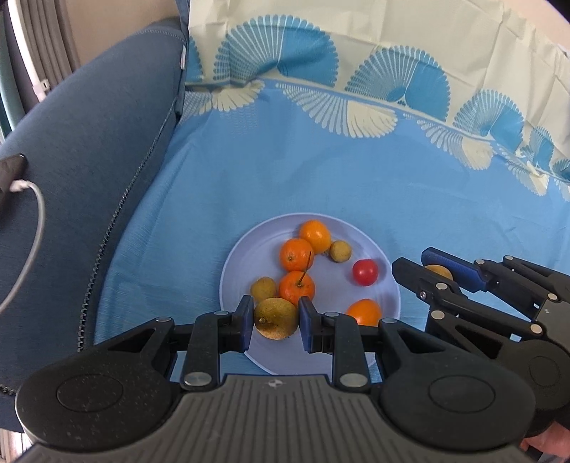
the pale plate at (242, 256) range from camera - 27.6 cm.
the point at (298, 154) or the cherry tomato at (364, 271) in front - The cherry tomato at (364, 271).
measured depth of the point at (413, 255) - 31.6 cm.
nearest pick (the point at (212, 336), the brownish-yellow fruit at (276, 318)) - The point at (212, 336).
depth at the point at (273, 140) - 39.7 cm.
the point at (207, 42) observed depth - 38.4 cm.
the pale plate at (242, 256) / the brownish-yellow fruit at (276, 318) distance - 15.3 cm.
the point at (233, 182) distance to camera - 34.6 cm.
